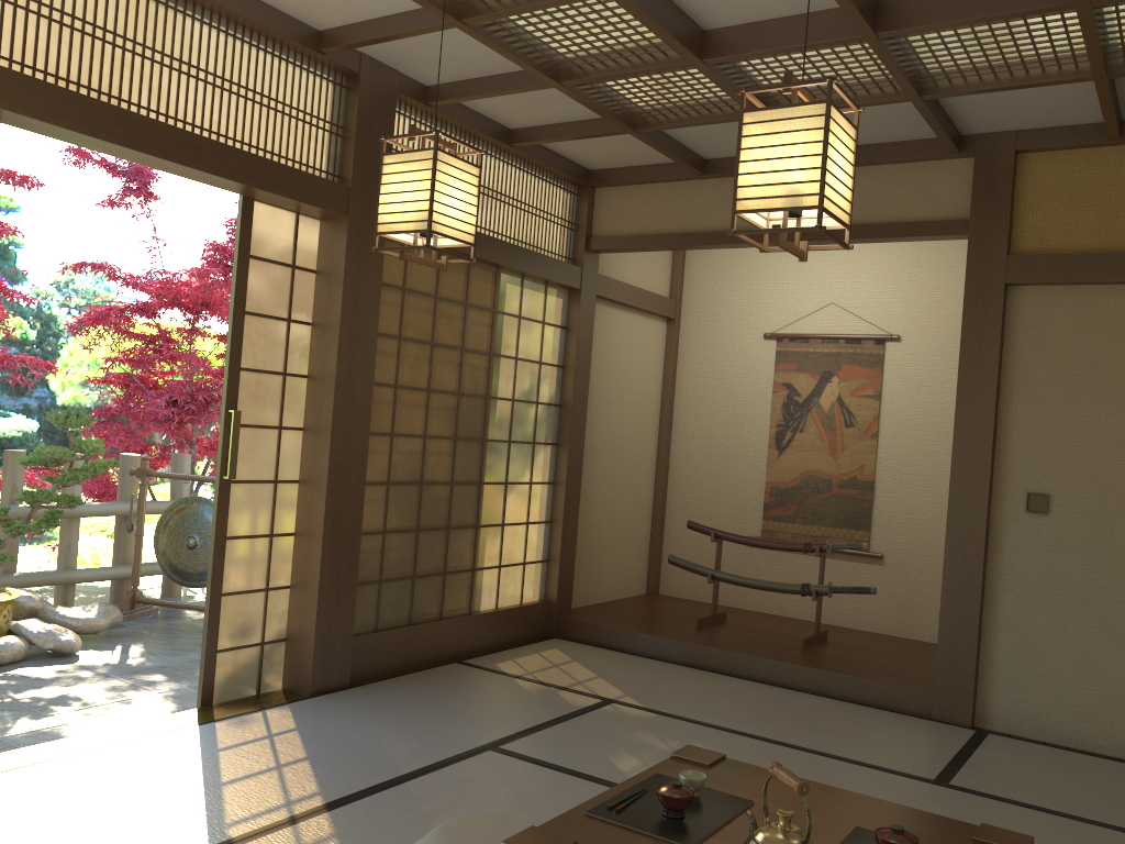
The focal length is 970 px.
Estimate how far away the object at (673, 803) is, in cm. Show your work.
Endpoints: (657, 794), (694, 794)
Actual size ≈ 9.8 cm
Size in pixels = 694 - 657 = 37 px
Distance from the camera = focal length × actual size / size in pixels = 970 × 9.8 / 37 = 256.9 cm
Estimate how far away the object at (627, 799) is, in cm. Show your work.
Endpoints: (606, 808), (648, 789)
Actual size ≈ 12.3 cm
Size in pixels = √((648 - 606)² + (808 - 789)²) = 46 px
Distance from the camera = focal length × actual size / size in pixels = 970 × 12.3 / 46 = 259.4 cm
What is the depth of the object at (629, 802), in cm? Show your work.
Endpoints: (615, 810), (648, 789)
Actual size ≈ 10.5 cm
Size in pixels = √((648 - 615)² + (810 - 789)²) = 39 px
Distance from the camera = focal length × actual size / size in pixels = 970 × 10.5 / 39 = 261.2 cm
